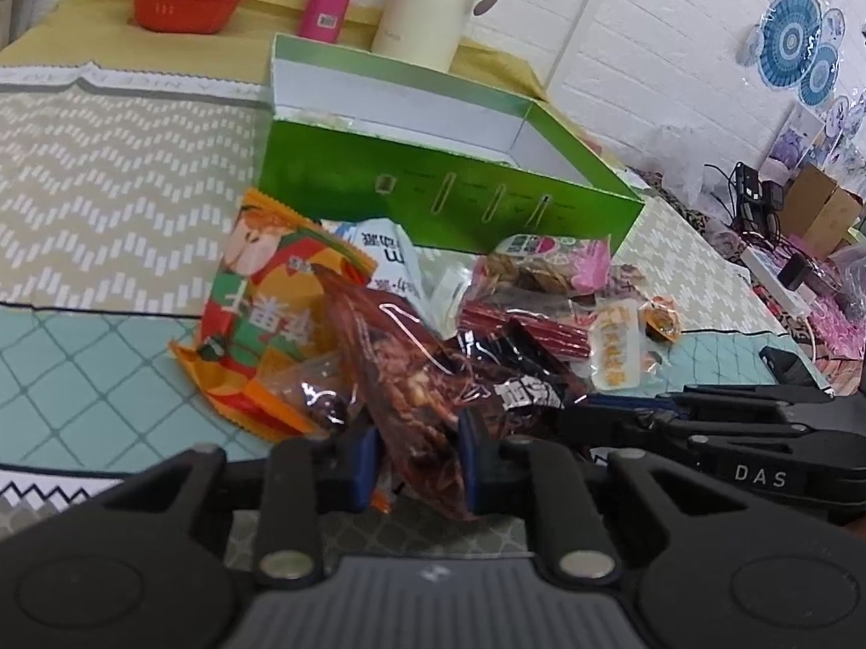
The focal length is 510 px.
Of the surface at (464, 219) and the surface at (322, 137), the surface at (322, 137) is higher.
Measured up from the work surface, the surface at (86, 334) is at 0 inches.
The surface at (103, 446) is 0 inches above the work surface.
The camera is 7 inches above the work surface.
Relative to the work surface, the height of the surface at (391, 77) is 2 inches.
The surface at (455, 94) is 2 inches above the work surface.
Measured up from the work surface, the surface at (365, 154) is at 2 inches.
